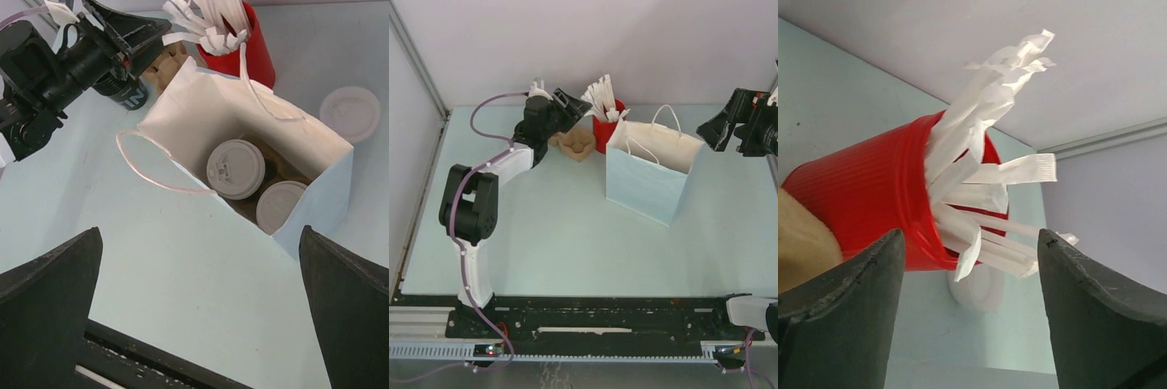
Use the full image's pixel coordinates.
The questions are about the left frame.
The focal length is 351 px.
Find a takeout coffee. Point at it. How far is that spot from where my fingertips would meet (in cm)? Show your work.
Where the fingertips would meet: pixel (199, 234), depth ≈ 14.9 cm
Takeout coffee: pixel (234, 169), depth ≈ 52.4 cm
Ahead = object depth - fingertip depth = 52.4 - 14.9 = 37.5 cm
Right of the fingertips ≈ 4.8 cm
Down from the fingertips ≈ -5.4 cm
Straight-line distance = √(ahead² + right² + down²) = √(37.5² + 4.8² + (-5.4)²) = 38.2 cm
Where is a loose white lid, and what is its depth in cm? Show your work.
Pixel: (350, 113)
Opposite edges: (329, 94), (375, 128)
Size in pixels = √((375 - 329)² + (128 - 94)²) = 57 px
Physical size ≈ 9.5 cm
Distance from the camera = focal length × physical size / size in pixels = 351 × 9.5 / 57 = 58.5 cm
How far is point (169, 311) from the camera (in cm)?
62.3
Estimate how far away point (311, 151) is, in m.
0.425
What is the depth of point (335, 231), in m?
0.557
